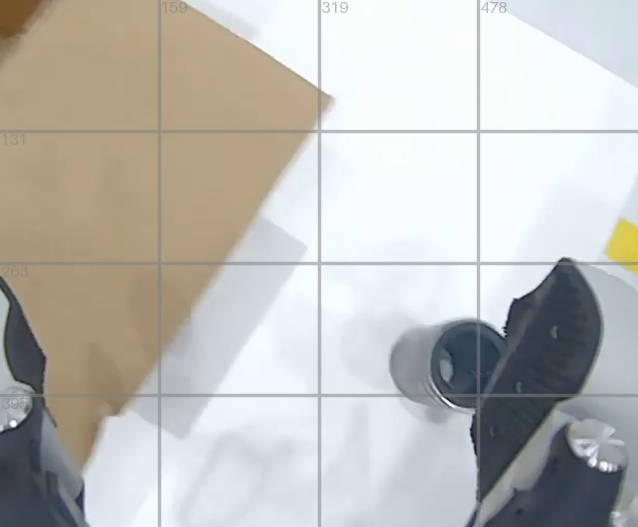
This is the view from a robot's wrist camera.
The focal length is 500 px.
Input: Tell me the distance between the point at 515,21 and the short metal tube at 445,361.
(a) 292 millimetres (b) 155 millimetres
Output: (a) 292 millimetres
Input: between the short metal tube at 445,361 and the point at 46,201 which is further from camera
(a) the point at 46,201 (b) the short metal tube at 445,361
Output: (b) the short metal tube at 445,361
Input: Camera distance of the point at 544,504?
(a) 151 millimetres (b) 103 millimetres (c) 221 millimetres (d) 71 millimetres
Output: (d) 71 millimetres
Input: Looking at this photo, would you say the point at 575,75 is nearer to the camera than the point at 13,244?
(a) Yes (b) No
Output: (b) No
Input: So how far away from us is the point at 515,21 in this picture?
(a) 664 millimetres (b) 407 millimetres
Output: (b) 407 millimetres
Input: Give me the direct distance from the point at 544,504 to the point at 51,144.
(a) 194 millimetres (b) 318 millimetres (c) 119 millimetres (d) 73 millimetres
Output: (a) 194 millimetres
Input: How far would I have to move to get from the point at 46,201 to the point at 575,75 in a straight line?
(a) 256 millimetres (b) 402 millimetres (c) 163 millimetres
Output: (b) 402 millimetres
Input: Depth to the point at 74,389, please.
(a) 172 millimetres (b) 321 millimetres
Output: (a) 172 millimetres
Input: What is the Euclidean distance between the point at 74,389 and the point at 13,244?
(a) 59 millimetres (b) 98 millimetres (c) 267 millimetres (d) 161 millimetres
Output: (a) 59 millimetres
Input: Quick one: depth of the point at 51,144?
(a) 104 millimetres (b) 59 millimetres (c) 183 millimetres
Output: (c) 183 millimetres
